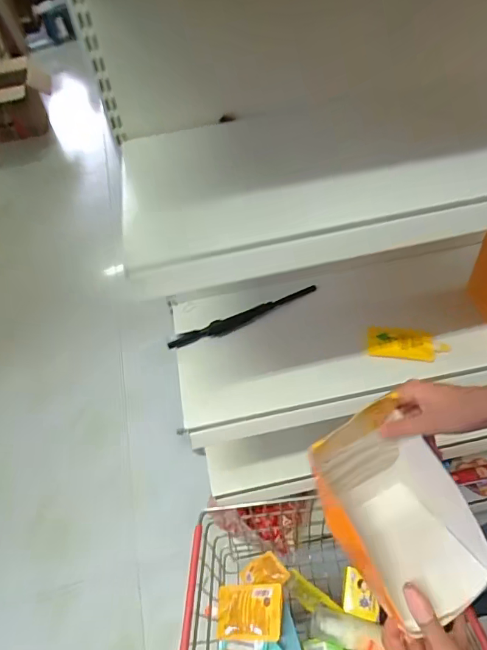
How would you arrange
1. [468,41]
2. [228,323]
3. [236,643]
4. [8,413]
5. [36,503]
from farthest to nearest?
[8,413]
[36,503]
[228,323]
[236,643]
[468,41]

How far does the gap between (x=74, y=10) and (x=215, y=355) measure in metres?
0.54

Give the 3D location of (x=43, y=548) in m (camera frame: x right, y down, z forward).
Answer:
(-0.561, 0.626, 1.203)

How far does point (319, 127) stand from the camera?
0.74 meters

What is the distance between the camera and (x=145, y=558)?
1.25 m

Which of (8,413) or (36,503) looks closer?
(36,503)

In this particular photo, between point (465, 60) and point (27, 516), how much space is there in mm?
1393

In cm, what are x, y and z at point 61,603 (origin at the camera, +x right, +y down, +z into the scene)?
(-49.6, 75.7, 116.9)

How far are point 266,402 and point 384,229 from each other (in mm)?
370

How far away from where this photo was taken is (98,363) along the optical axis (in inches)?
89.41

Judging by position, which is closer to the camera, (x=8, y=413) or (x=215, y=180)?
(x=215, y=180)

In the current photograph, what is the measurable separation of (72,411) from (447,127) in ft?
6.59

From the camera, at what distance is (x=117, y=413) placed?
212.4 centimetres

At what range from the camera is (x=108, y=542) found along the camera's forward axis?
125.0 centimetres

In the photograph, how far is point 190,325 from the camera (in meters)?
0.84

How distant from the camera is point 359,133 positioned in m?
0.64

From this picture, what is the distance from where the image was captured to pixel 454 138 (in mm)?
654

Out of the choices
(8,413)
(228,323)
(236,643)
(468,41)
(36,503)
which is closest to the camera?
(468,41)

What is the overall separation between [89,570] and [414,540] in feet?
3.53

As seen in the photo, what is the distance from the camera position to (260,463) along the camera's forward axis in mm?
962

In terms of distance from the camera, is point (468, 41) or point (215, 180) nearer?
point (468, 41)

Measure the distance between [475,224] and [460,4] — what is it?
0.27 m

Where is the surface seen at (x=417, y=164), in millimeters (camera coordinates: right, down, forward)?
(205, -188, 505)
